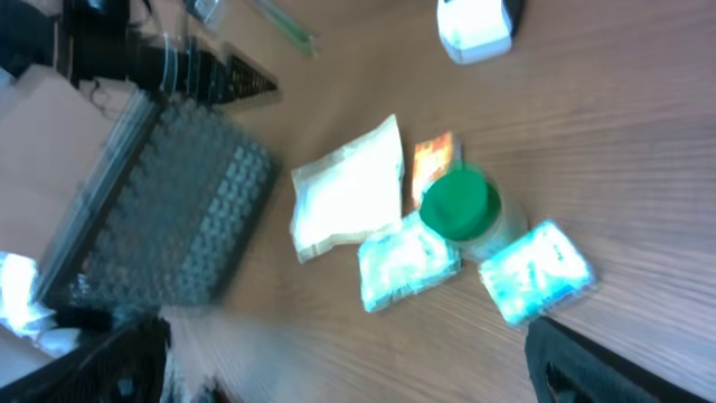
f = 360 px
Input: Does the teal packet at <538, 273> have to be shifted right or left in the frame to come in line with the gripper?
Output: left
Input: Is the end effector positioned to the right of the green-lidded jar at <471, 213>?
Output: No.
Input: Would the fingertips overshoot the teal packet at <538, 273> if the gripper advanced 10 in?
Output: Yes.
